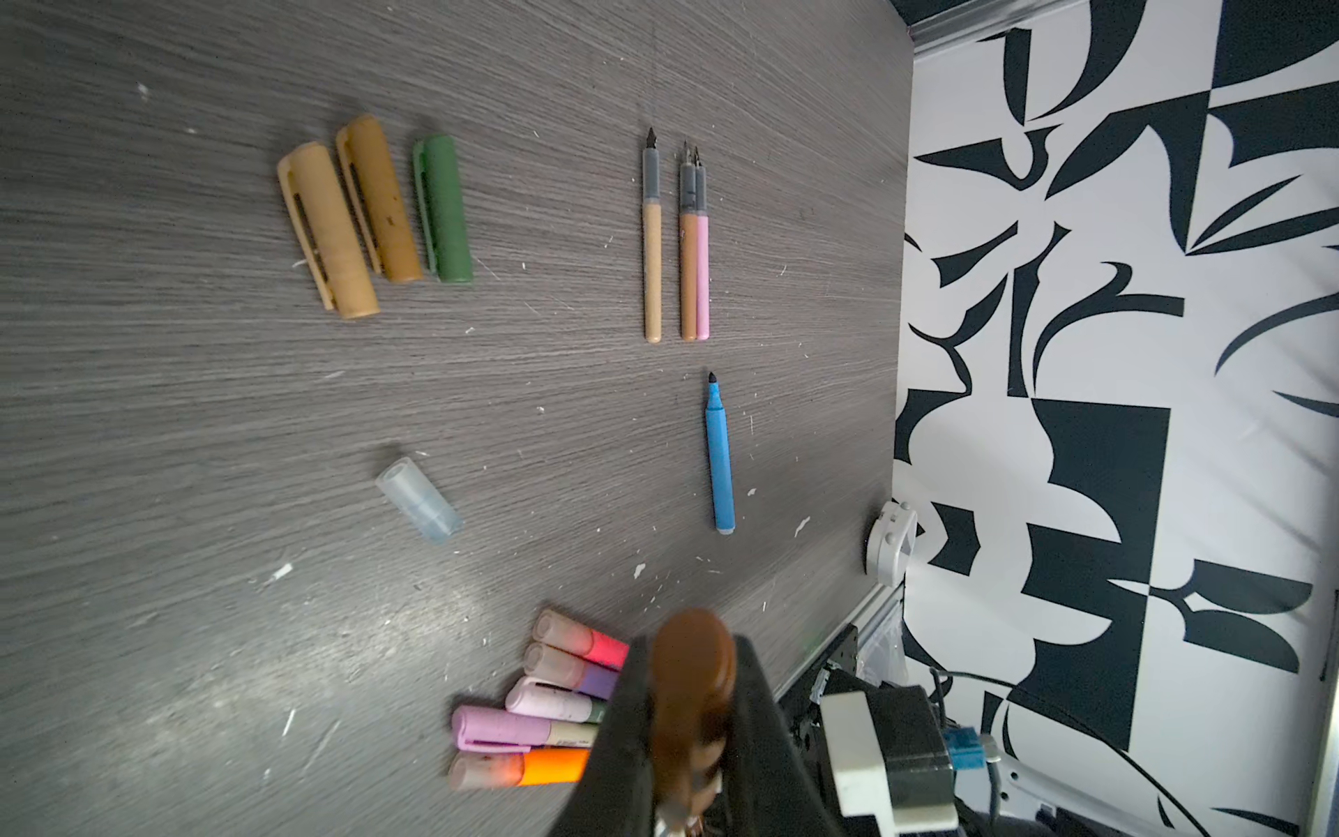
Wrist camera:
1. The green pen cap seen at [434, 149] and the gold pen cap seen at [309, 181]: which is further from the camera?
the green pen cap
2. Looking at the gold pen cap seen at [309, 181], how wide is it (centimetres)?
2.0 cm
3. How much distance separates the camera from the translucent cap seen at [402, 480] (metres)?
0.197 m
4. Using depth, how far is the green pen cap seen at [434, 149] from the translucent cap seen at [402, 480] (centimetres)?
13.1 cm
